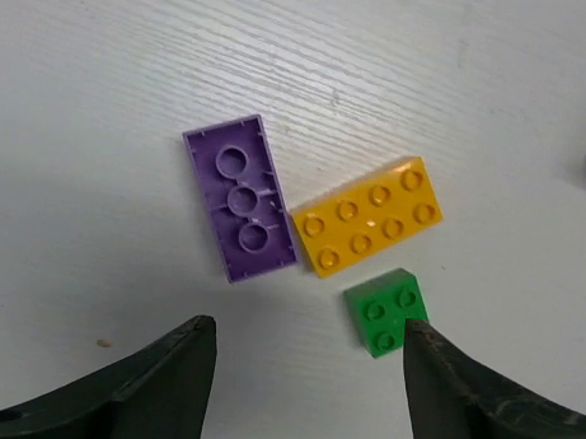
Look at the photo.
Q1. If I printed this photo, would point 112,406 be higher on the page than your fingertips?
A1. Nope.

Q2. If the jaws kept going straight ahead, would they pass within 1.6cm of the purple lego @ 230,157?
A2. nope

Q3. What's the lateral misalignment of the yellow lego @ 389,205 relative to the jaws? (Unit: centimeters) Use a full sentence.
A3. The side offset from the fingertips to the yellow lego @ 389,205 works out to 3.3cm right.

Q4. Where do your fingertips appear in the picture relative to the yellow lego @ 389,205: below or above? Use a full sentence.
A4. In the picture, the fingertips are below the yellow lego @ 389,205.

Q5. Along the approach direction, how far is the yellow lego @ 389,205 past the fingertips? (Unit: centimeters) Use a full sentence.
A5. Ignoring sideways offset, the yellow lego @ 389,205 is ahead of the fingertips along the gripper's axis by 8.2cm.

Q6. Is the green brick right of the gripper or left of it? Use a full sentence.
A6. To line up with the green brick, the gripper must shift right.

